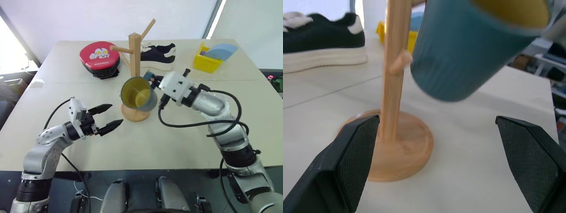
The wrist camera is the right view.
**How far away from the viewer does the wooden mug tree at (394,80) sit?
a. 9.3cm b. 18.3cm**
b.

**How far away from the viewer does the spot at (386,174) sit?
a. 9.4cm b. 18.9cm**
b.

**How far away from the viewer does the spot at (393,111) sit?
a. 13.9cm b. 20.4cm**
b.

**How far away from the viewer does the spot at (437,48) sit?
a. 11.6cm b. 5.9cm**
a.

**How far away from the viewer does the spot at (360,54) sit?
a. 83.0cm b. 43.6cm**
b.

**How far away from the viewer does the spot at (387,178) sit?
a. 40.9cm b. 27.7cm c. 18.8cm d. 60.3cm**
c.

